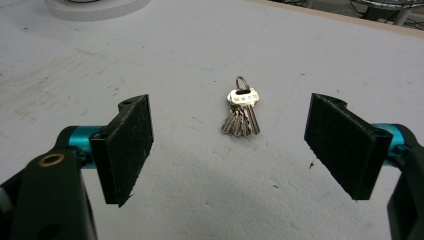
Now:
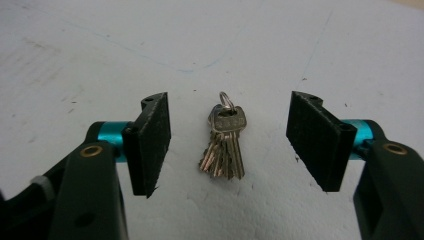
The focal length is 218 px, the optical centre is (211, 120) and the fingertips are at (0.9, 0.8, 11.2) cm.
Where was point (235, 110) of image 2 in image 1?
[249, 90]
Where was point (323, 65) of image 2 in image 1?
[318, 65]
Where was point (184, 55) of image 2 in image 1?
[205, 59]
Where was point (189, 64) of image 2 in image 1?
[209, 65]
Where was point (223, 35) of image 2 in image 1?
[235, 47]
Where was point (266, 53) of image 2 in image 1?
[271, 58]
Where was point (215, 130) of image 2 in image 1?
[233, 104]
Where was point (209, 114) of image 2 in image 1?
[227, 96]
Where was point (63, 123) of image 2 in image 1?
[109, 102]
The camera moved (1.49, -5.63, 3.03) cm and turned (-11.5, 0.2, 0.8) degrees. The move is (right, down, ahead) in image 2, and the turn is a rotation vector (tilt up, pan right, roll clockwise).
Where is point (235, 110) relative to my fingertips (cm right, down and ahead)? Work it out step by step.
Match in image 1: (249, 90)
Lens distortion: small
Corrected for the turn = (249, 90) rotated by (11.5, -0.2, -0.8) degrees = (249, 43)
Shift in y = 43 − 110 = -67 px
Pixels from centre = 43 − 120 = -77 px
Depth = (focal length × move down − pixels from centre × move ahead) ÷ shift = (218 × (-5.63) − (-77) × 3.03) ÷ (-67) = (-1227.34 − (-233.31)) ÷ (-67) = -994.03 ÷ (-67) = 14.8 cm
Right of the camera = (x − centre x) × depth ÷ focal length = (235 − 211) × 14.8 ÷ 218 = 1.6 cm
Down from the camera = (y − centre y) × depth ÷ focal length = (110 − 120) × 14.8 ÷ 218 = -0.7 cm
From the fingertips = (right, down, depth) − fingertips = (1.6, -0.7, 14.8) − (0.9, 0.8, 11.2) = (0.7, -1.5, 3.6) cm
Between the fingers? no
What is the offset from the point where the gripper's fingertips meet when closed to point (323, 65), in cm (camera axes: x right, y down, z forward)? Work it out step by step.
Match in image 1: (318, 65)
Lens distortion: small
Corrected for the turn = (318, 65) rotated by (11.5, -0.2, -0.8) degrees = (324, 14)
Shift in y = 14 − 65 = -51 px
Pixels from centre = 14 − 120 = -106 px
Depth = (focal length × move down − pixels from centre × move ahead) ÷ shift = (218 × (-5.63) − (-106) × 3.03) ÷ (-51) = (-1227.34 − (-321.18)) ÷ (-51) = -906.16 ÷ (-51) = 17.8 cm
Right of the camera ≈ 9.3 cm
Down from the camera ≈ -4.5 cm
From the fingertips = (right, down, depth) − fingertips = (9.3, -4.5, 17.8) − (0.9, 0.8, 11.2) = (8.4, -5.3, 6.6) cm
Between the fingers? no
